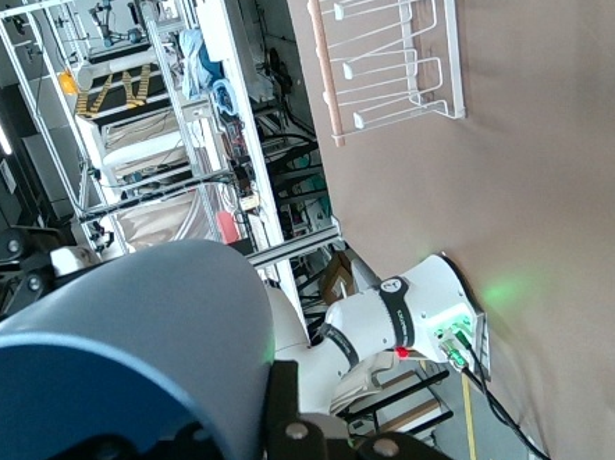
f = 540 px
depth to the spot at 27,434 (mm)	158
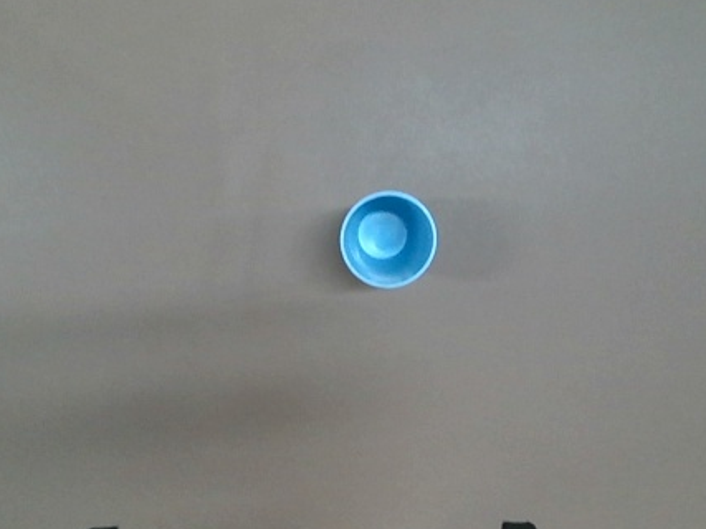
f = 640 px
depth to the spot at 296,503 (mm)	657
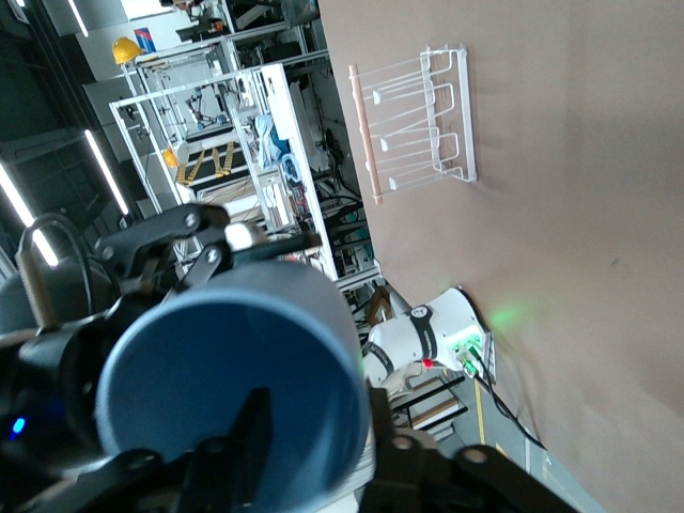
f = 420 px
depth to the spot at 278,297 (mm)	129
